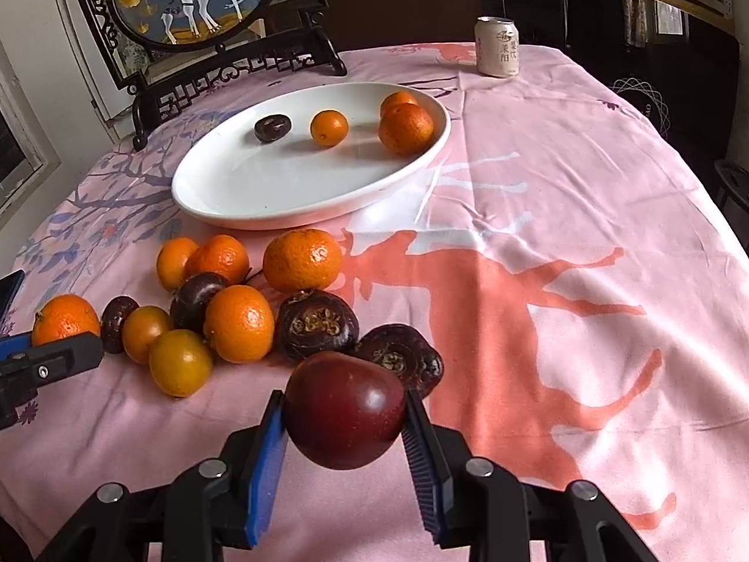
The picture puts the glossy dark red round fruit at a depth of 3.9 inches.
Side to side, the width of the glossy dark red round fruit is about 1.5 inches.
The drink can is at a depth of 14.5 inches.
